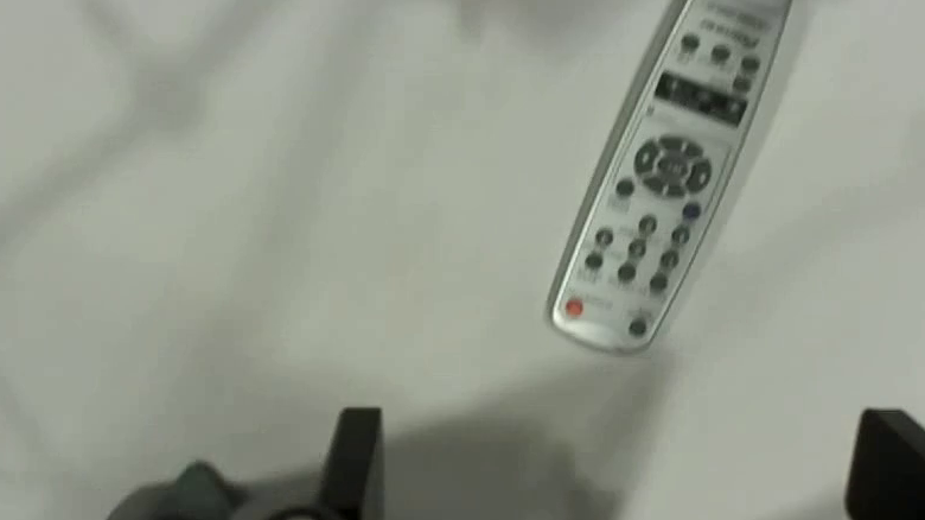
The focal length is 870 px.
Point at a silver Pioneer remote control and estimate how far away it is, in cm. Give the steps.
Location: (656, 191)
Edges: (621, 113), (735, 161)
Apparent size = sqrt((735 - 621)^2 + (161 - 113)^2) = 124 px
True size: about 5.0 cm
Distance from the camera = focal length * true size / apparent size = 870 * 5.0 / 124 = 35.1 cm
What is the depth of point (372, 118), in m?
0.346
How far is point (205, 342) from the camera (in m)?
0.377
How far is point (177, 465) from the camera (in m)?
0.397
